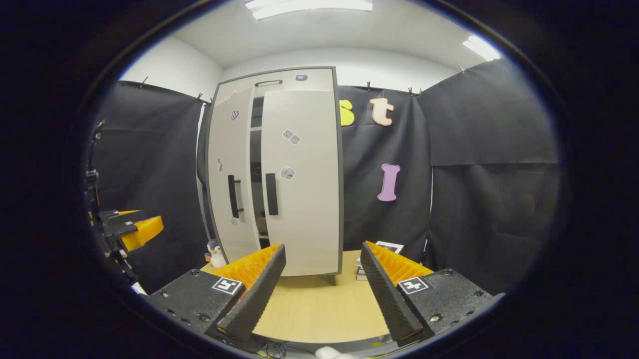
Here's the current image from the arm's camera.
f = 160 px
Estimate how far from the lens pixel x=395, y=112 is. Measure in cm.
109.7 centimetres
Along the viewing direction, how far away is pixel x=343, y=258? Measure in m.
0.877 metres
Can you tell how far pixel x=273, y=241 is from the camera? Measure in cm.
48.7 centimetres
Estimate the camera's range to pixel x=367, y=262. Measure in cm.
11.9 centimetres
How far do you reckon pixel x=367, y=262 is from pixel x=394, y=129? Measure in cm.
124.8 centimetres
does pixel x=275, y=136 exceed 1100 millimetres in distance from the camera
Nope
